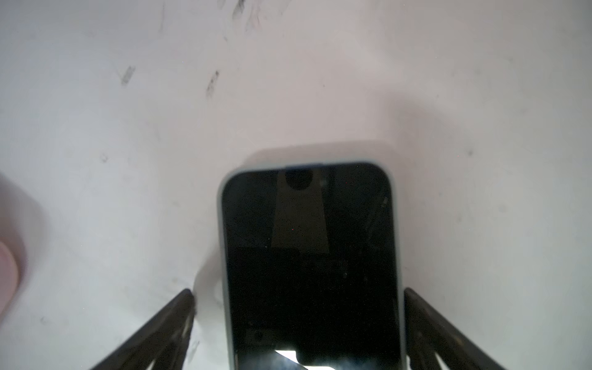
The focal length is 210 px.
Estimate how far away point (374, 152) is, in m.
0.09
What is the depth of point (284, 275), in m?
0.09
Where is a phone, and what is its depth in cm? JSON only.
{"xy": [310, 257], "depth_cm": 8.6}
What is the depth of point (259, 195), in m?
0.08
